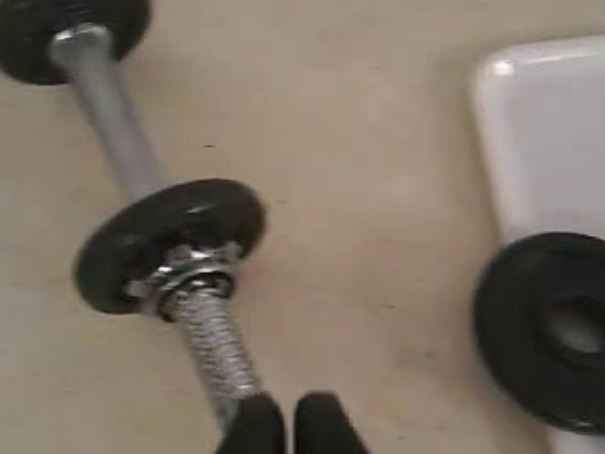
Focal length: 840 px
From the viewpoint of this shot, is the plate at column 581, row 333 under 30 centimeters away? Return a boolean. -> False
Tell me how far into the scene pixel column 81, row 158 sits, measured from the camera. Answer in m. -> About 0.480 meters
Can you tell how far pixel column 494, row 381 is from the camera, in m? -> About 0.393 meters
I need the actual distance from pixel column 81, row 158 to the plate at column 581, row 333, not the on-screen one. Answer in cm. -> About 28.3 centimeters
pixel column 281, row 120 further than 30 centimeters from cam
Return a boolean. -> True
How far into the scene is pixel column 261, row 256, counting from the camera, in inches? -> About 17.3 inches
